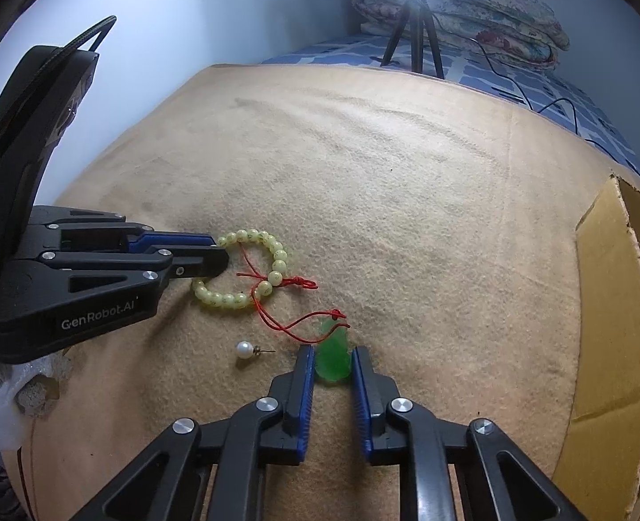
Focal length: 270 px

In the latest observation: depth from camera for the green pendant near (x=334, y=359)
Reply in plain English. It's 119mm away.
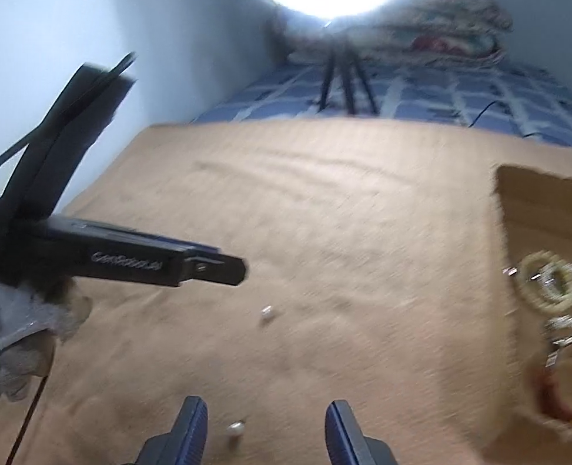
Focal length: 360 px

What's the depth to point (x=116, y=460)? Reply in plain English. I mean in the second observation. That's 194mm.
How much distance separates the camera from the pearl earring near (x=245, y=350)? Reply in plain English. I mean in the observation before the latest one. It's roughly 121mm from the lens.
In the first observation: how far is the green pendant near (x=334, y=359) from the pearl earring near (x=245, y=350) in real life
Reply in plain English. About 42mm.
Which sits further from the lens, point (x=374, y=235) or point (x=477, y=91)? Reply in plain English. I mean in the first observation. Point (x=477, y=91) lies farther out.
